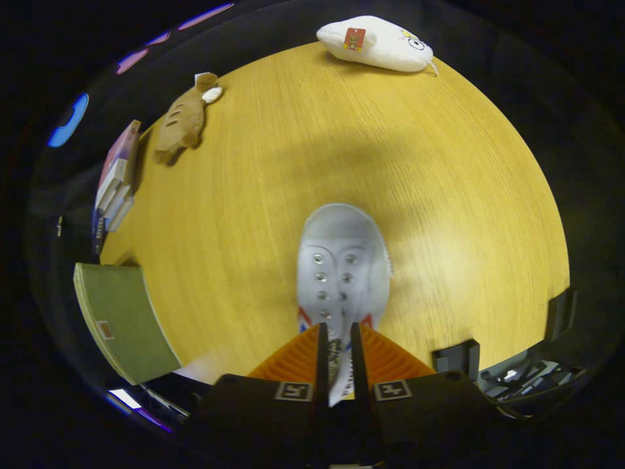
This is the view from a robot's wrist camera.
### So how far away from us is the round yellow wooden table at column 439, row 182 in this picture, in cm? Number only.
19.3

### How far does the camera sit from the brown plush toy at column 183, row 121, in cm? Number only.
28.9

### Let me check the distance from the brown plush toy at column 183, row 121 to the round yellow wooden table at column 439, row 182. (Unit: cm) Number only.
43.1

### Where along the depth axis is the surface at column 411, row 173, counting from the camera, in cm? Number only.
20.4

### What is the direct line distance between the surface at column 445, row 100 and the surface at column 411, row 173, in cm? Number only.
15.6

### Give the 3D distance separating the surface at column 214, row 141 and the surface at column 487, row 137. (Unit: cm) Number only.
41.8

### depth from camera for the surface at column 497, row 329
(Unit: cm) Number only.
14.9

